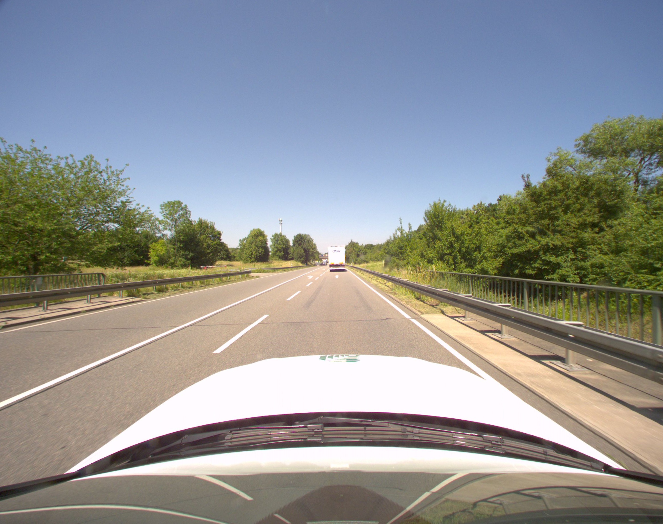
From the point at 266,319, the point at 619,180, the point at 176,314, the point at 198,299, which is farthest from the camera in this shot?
the point at 619,180

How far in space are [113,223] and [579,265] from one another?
2805 centimetres

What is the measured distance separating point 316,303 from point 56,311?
8035mm

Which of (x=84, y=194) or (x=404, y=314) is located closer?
(x=404, y=314)

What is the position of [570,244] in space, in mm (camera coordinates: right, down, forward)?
(13741, -907, 14582)

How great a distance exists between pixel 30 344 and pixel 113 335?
125 cm

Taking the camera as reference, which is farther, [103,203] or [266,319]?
[103,203]

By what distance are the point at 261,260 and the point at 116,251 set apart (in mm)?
59671

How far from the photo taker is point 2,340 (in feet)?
16.9

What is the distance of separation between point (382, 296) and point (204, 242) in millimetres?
44492

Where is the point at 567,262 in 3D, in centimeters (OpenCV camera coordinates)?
(1364, 12, 1463)

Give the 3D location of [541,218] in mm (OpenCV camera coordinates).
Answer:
(13544, -2756, 16340)

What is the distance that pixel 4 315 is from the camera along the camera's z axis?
707cm

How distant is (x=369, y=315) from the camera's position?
6.99m

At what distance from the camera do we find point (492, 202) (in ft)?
117

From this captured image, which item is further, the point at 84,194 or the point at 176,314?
the point at 84,194

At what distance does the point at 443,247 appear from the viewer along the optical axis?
15.5 meters

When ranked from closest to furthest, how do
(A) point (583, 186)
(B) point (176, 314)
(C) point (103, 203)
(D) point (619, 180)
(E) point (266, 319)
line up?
1. (E) point (266, 319)
2. (B) point (176, 314)
3. (C) point (103, 203)
4. (A) point (583, 186)
5. (D) point (619, 180)

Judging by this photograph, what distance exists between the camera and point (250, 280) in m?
22.4

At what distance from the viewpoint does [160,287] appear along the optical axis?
12.8 metres

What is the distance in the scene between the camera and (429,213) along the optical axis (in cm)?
1782

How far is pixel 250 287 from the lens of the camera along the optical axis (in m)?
15.9

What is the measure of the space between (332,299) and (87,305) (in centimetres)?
874
